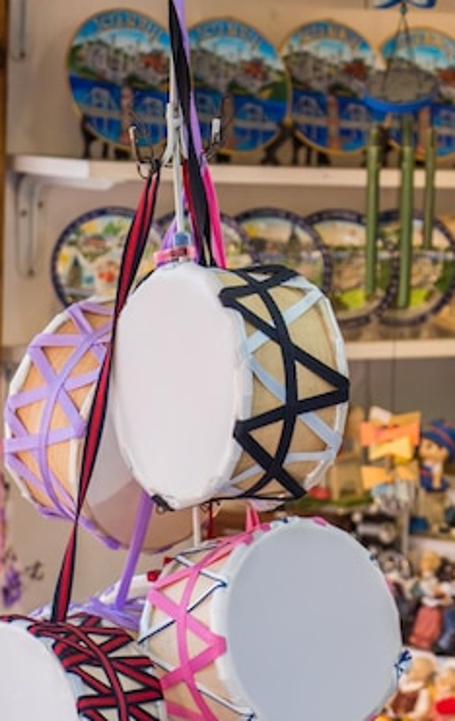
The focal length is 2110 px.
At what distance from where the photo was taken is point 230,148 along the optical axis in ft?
10.8

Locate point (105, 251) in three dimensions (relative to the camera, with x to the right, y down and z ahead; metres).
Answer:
(-0.19, -0.17, 3.27)

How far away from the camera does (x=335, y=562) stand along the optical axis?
56.8 inches

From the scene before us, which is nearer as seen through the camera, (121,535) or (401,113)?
(121,535)

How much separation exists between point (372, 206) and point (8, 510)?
719 mm

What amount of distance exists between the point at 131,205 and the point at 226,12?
335 mm

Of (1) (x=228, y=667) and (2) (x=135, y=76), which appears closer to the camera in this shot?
(1) (x=228, y=667)

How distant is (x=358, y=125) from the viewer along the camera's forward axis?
3.37 meters

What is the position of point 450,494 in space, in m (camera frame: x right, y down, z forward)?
(0.34, 0.21, 3.26)

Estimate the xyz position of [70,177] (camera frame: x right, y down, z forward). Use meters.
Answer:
(-0.23, -0.27, 3.13)

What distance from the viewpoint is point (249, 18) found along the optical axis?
335 centimetres

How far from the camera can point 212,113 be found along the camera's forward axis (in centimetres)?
330

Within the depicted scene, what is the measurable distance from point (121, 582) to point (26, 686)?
0.13 meters

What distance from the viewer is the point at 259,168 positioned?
3169mm

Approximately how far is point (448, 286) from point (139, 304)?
1.92 metres

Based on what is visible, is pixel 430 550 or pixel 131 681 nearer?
pixel 131 681

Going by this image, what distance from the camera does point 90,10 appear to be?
326 centimetres

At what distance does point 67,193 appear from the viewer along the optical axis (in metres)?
3.26

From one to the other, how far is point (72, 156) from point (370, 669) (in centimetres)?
193

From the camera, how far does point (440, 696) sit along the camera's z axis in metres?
3.02

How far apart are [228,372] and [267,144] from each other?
194 cm
